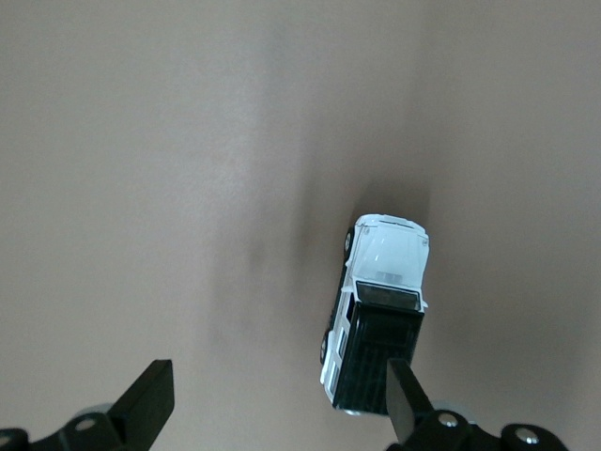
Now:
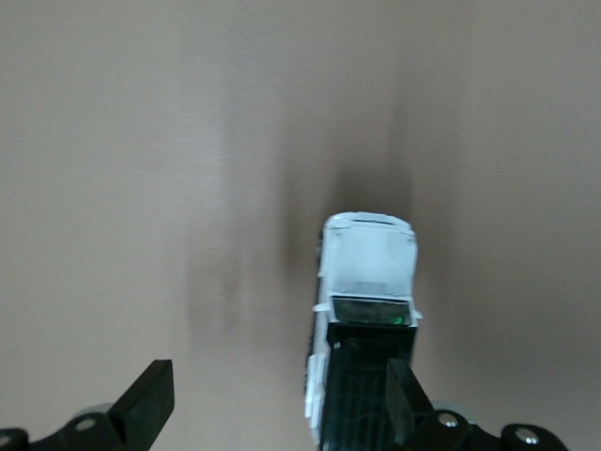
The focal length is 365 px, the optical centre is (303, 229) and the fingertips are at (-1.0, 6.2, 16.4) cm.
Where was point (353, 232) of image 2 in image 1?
[379, 231]
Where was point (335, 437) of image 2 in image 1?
[348, 395]
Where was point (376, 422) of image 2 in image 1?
[382, 387]
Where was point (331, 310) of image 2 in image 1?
[355, 292]
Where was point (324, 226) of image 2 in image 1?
[355, 224]
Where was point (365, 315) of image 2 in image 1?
[383, 299]
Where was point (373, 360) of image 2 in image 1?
[386, 335]
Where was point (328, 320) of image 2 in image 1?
[351, 300]
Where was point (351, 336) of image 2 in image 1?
[370, 314]
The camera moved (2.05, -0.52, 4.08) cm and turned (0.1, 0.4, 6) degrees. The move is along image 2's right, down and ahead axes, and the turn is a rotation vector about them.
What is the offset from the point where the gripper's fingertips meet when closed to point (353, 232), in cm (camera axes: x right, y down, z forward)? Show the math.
Same point in image 1: (379, 231)
Lens distortion: small
Corrected for the turn = (379, 231) rotated by (-0.1, -0.4, -6) degrees = (376, 224)
Disparity in x = 376 - 353 = 23 px
Pixels from centre = 376 - 303 = 73 px
Depth = (focal length * move right - pixels from centre * move ahead) / disparity = (365 * 2.05 - 73 * 4.08) / 23 = (748.25 - 297.84) / 23 = 450.41 / 23 = 19.6 cm
Right of the camera = (x - centre x) * depth / focal length = (353 - 303) * 19.6 / 365 = 2.7 cm
Down from the camera = (y - centre y) * depth / focal length = (232 - 229) * 19.6 / 365 = 0.2 cm
Offset = (right, down, depth) - fingertips = (2.7, 0.2, 19.6) - (-1.0, 6.2, 16.4) = (3.7, -6.0, 3.2) cm
Would the fingertips close on that exact spot? no
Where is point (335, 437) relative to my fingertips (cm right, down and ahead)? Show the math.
Same point in image 1: (348, 395)
Lens distortion: small
Corrected for the turn = (348, 395) rotated by (-0.1, -0.4, -6) degrees = (363, 390)
Disparity in y = 390 - 437 = -47 px
Pixels from centre = 390 - 229 = 161 px
Depth = (focal length * move down - pixels from centre * move ahead) / disparity = (365 * (-0.52) - 161 * 4.08) / (-47) = (-189.8 - 656.88) / (-47) = -846.68 / (-47) = 18.0 cm
Right of the camera = (x - centre x) * depth / focal length = (335 - 303) * 18.0 / 365 = 1.6 cm
Down from the camera = (y - centre y) * depth / focal length = (437 - 229) * 18.0 / 365 = 10.3 cm
Offset = (right, down, depth) - fingertips = (1.6, 10.3, 18.0) - (-1.0, 6.2, 16.4) = (2.6, 4.1, 1.6) cm
Would the fingertips close on that exact spot? no
